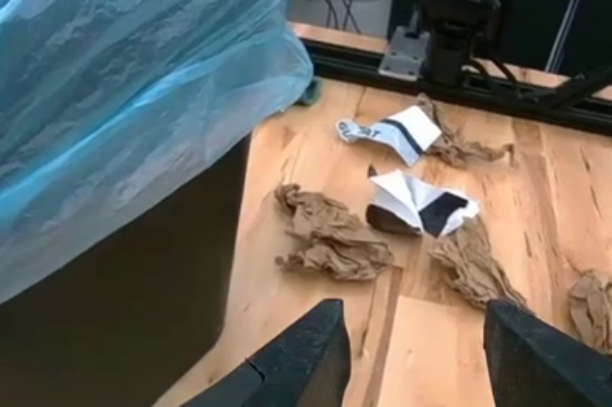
The light-blue bag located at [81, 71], left or right of the fingertips, and how much in centimetres? Leave out the unit. Positive means right.
-9.0
What forward distance along the tool axis separates the fingertips from the light-blue bag in centimetres? Leave out the unit.
4.7
In the tool frame, where vertically is the light-blue bag compared with the gripper's line of pointing in centimetres? Leave out the unit. Positive means down.
-5.2
